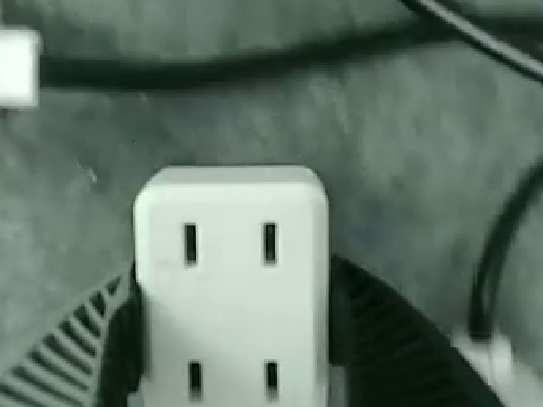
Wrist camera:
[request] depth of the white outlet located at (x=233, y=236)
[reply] Roughly 10.9 centimeters.
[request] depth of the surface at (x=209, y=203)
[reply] Roughly 10.8 centimeters.
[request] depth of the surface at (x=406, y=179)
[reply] Roughly 14.0 centimeters.
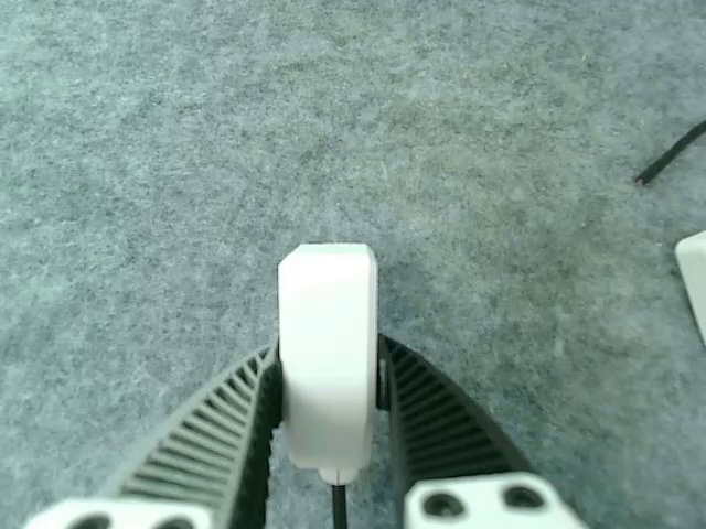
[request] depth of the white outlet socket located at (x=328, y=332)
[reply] Roughly 11.3 centimeters.
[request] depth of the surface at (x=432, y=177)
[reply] Roughly 19.0 centimeters.
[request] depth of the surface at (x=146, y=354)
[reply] Roughly 16.7 centimeters.
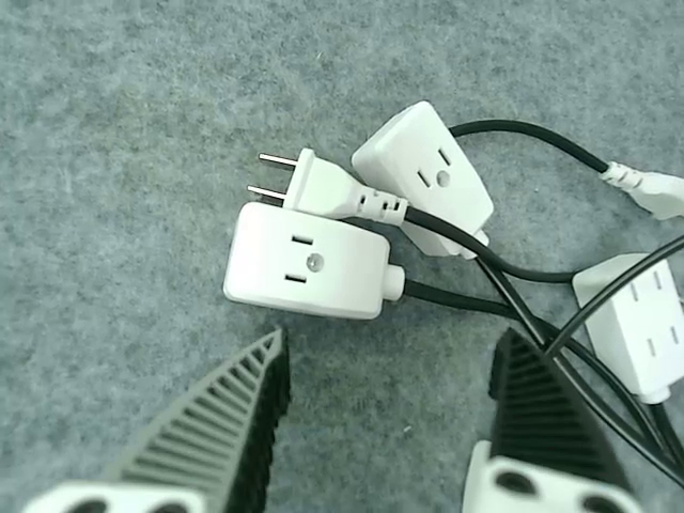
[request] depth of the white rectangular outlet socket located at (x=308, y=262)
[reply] Roughly 15.0 centimeters.
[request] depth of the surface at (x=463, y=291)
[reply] Roughly 18.4 centimeters.
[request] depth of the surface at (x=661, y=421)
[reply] Roughly 19.2 centimeters.
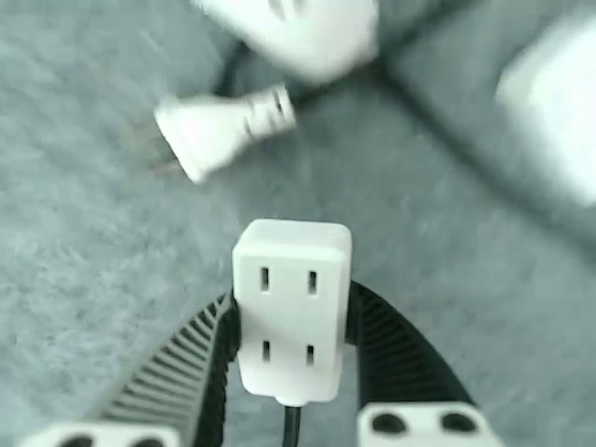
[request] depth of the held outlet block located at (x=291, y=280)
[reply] Roughly 11.0 centimeters.
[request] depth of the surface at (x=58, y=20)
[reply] Roughly 13.6 centimeters.
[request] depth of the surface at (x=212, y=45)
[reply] Roughly 14.1 centimeters.
